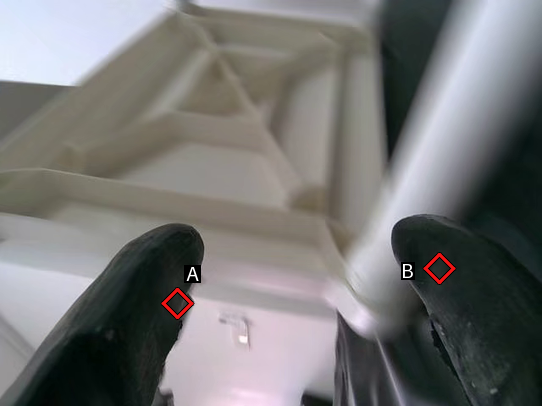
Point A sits 82 millimeters from the camera.
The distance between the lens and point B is 80 millimeters.
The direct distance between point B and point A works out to 62 millimeters.
